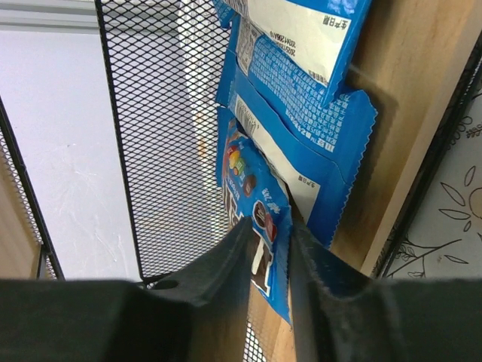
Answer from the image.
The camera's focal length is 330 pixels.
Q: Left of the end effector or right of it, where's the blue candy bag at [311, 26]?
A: Right
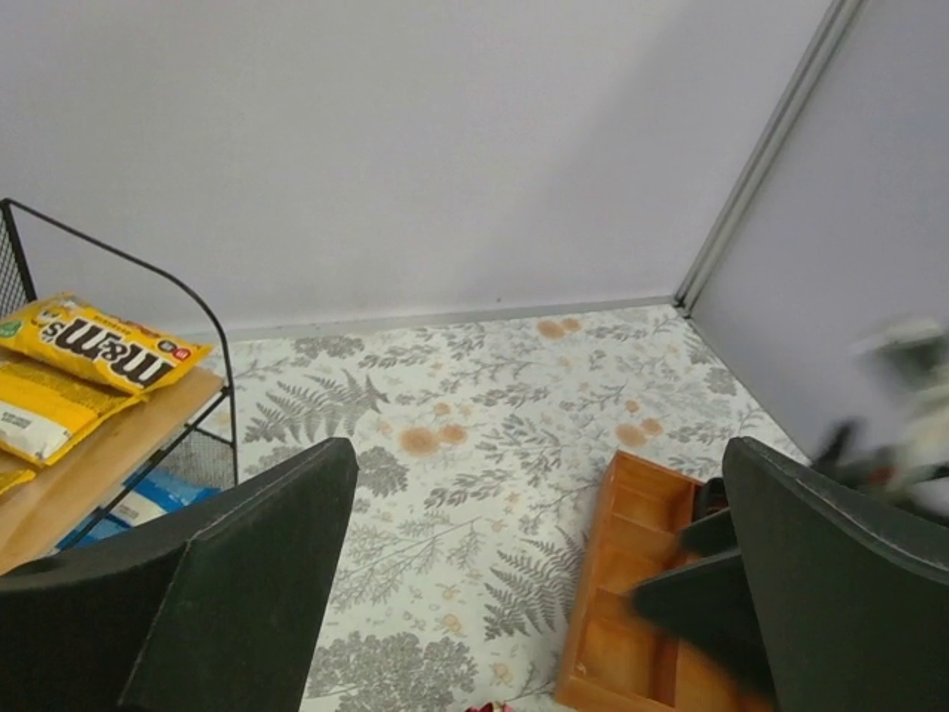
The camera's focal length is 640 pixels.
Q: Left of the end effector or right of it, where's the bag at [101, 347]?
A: Left
